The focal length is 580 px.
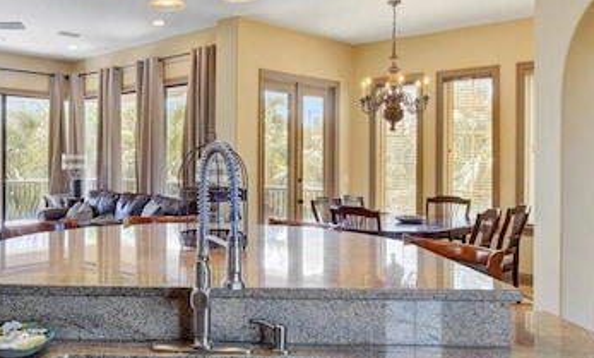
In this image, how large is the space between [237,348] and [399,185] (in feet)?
21.2

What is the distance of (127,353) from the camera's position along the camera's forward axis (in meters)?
1.44

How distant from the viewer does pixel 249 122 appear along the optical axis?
6528 millimetres

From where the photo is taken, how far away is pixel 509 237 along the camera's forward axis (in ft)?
18.5

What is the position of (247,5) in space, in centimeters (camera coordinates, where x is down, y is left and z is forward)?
(-177, 51, 581)

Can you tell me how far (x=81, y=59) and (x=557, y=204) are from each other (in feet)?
24.1

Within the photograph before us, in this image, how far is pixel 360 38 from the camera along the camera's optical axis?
7634 mm

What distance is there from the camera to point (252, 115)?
6.56 meters

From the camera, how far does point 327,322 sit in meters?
1.58

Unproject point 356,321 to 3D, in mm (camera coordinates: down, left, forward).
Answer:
(362, -146, 1586)

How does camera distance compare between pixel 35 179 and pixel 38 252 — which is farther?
pixel 35 179

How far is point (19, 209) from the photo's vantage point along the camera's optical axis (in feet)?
27.6

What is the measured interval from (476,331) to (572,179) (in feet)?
7.44

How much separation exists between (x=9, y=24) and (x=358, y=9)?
135 inches

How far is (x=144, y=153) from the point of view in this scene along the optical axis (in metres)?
7.45

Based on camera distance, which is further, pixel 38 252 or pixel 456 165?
pixel 456 165

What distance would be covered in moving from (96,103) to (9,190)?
184 centimetres

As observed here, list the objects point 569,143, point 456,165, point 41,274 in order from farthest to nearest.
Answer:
point 456,165 > point 569,143 > point 41,274

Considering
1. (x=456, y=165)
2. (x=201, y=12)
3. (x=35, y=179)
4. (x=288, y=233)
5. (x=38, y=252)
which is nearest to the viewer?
(x=38, y=252)

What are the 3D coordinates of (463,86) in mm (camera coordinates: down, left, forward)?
(-1117, -1937, 7201)

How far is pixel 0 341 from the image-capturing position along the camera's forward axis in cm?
135

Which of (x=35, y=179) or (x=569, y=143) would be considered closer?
(x=569, y=143)

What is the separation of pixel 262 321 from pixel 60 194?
7.83m
